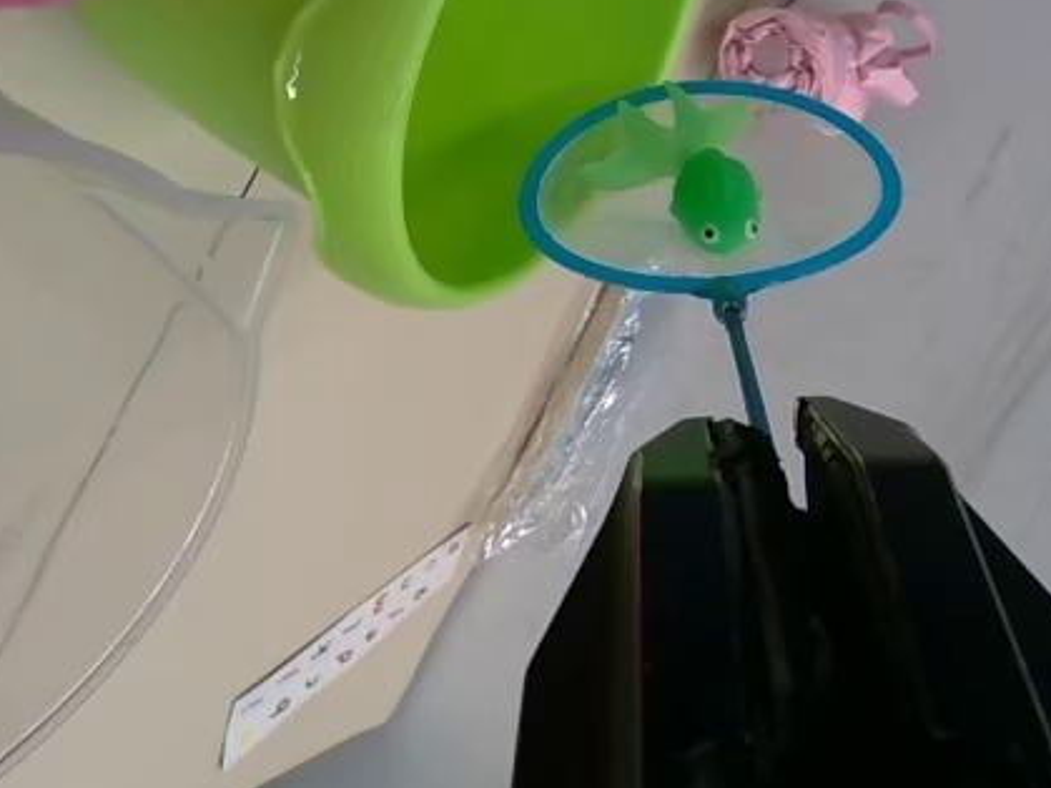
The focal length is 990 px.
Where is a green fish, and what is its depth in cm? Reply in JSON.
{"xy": [711, 197], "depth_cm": 20.0}
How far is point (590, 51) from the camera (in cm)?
23.6
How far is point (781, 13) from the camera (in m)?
0.56
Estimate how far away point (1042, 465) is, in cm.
65.6
